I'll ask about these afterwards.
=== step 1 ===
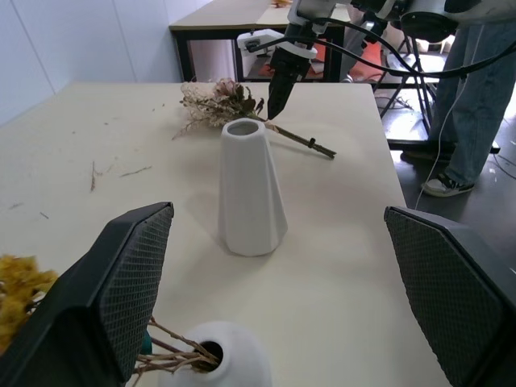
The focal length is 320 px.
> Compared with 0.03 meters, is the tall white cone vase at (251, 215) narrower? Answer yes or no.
no
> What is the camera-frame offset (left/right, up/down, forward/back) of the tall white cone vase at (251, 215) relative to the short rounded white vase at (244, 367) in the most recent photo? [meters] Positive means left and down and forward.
[-0.002, -0.079, +0.132]
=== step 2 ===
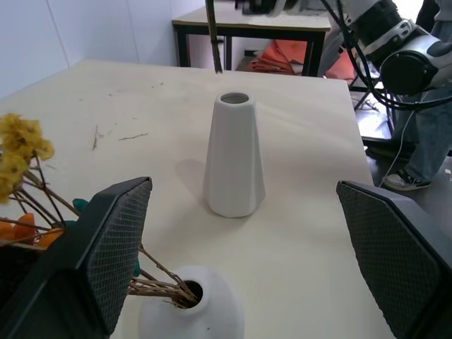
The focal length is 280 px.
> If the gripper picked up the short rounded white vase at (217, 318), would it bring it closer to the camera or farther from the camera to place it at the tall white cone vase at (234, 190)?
farther
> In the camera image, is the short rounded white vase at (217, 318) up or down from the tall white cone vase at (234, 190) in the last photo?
down
